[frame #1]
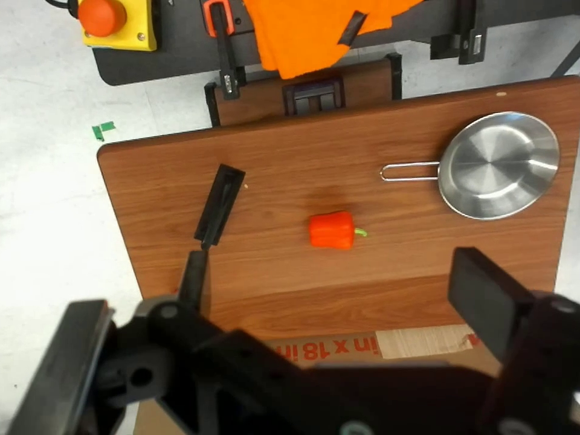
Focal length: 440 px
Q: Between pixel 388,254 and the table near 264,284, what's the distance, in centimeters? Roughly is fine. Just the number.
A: 18
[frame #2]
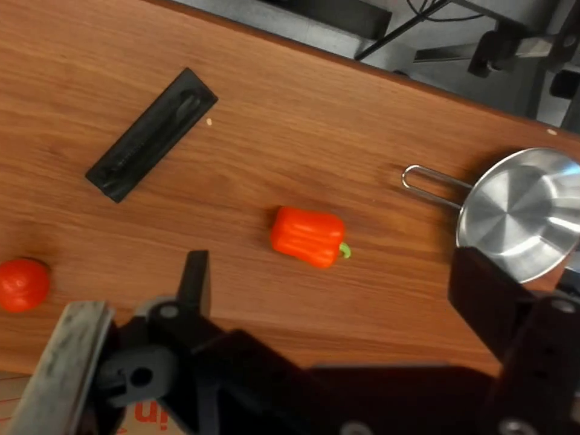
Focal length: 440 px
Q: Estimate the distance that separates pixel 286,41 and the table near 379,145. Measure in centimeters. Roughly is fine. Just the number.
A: 12
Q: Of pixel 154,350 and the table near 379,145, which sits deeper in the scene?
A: table near 379,145
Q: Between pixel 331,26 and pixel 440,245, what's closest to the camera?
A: pixel 440,245
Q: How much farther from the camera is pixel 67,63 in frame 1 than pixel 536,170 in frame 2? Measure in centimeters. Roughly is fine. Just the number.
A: 76
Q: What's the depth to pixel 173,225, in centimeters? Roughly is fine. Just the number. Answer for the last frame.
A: 38
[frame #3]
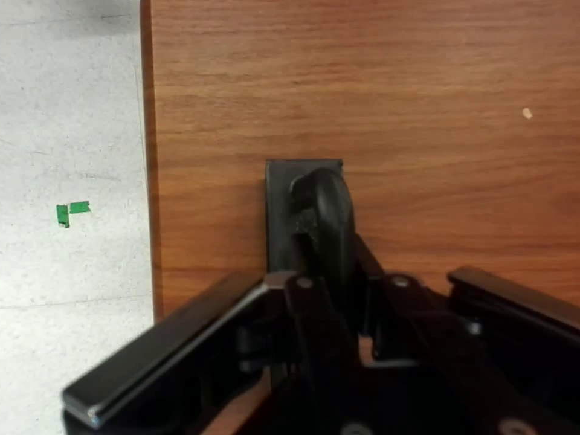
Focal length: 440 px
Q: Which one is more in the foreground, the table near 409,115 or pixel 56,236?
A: table near 409,115
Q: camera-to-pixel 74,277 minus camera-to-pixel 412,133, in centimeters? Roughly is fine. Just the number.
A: 69
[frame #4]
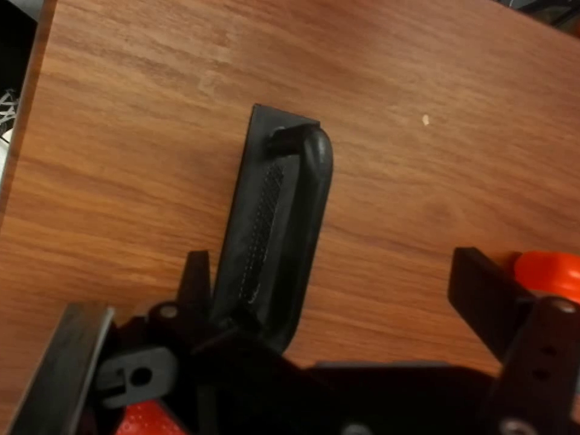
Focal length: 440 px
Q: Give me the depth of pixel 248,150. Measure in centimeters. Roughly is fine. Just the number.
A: 21
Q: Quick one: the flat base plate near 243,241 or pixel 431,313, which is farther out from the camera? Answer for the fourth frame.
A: pixel 431,313
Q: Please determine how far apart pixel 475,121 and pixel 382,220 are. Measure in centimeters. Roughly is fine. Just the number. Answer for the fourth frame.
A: 8
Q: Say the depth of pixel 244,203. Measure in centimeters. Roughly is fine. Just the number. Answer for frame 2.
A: 39
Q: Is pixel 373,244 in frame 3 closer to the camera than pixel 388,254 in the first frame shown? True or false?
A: true
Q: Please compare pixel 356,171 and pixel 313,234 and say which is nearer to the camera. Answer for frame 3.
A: pixel 313,234
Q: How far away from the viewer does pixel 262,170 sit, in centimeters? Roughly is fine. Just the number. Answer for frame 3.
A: 22
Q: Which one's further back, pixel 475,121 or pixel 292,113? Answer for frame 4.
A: pixel 475,121
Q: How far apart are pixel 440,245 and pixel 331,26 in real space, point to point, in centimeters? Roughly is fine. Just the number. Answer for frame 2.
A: 78
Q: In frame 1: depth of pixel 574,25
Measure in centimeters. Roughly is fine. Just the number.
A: 121
